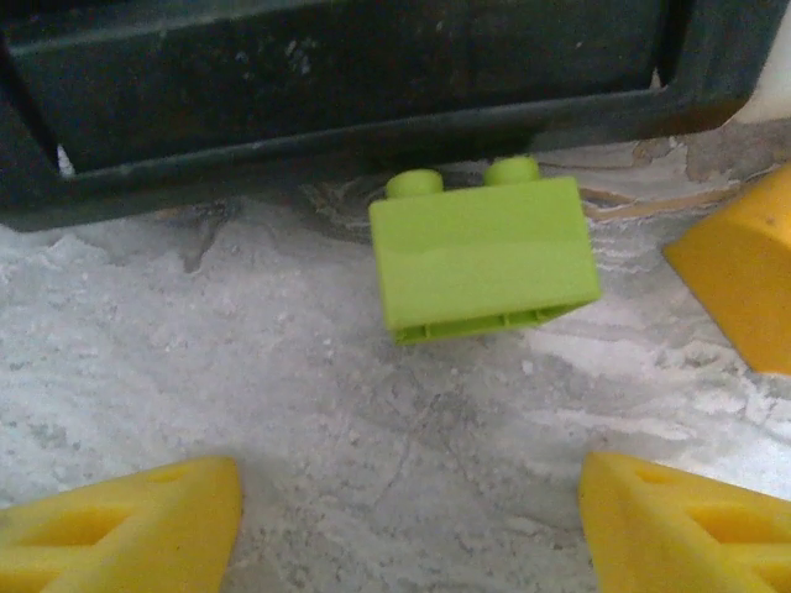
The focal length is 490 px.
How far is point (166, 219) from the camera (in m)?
0.104
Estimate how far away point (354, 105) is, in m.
0.072
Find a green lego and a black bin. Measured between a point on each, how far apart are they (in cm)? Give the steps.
Green lego: at (482, 260), depth ≈ 7.0 cm
Black bin: at (346, 74), depth ≈ 6.9 cm
Gap across the image ≈ 3.3 cm
Depth gap = 7.0 - 6.9 = 0.1 cm
Straight-line distance = √(gap across the image² + depth gap²) = √(3.3² + 0.1²) = 3.3 cm
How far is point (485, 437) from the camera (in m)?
0.096
